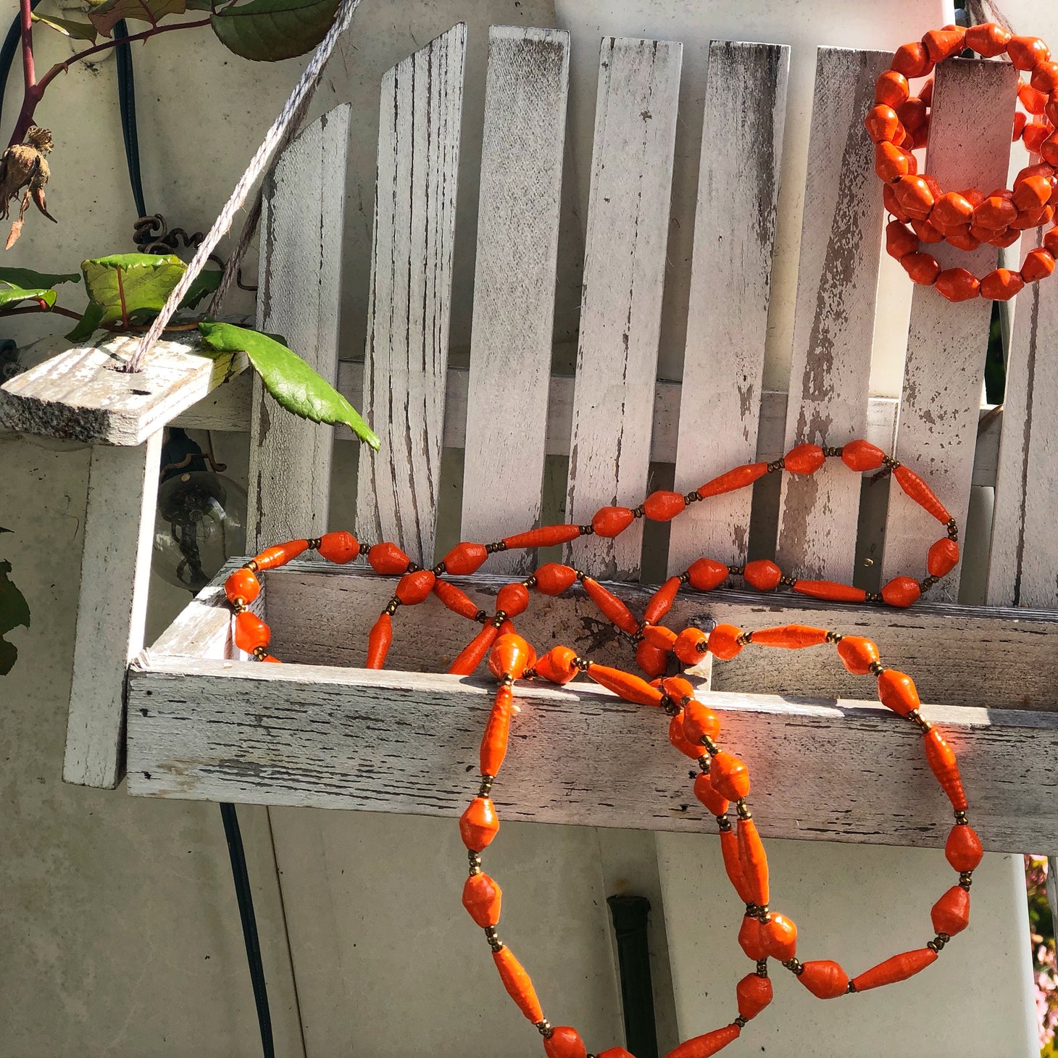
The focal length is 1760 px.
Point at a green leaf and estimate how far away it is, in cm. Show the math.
Pixel: (288, 377)
Edges: (206, 320), (381, 443)
Size in pixels = √((381 − 206)² + (443 − 320)²) = 214 px
Actual size ≈ 7.6 cm
Depth = focal length × actual size ÷ size in pixels = 1760 × 7.6 ÷ 214 = 62.5 cm
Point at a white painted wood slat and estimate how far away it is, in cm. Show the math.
Pixel: (515, 284)
Edges: (498, 567), (527, 30)
Size in pixels = √((527 − 498)² + (567 − 30)²) = 538 px
Actual size ≈ 21.3 cm
Depth = focal length × actual size ÷ size in pixels = 1760 × 21.3 ÷ 538 = 69.7 cm
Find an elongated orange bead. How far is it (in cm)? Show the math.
Pixel: (896, 969)
Edges: (852, 986), (938, 952)
Size in pixels = √((938 − 852)² + (986 − 952)²) = 92 px
Actual size ≈ 3.2 cm
Depth = focal length × actual size ÷ size in pixels = 1760 × 3.2 ÷ 92 = 61.2 cm
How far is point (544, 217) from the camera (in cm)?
69.5
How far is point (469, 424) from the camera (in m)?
0.702
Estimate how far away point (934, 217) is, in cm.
64.8
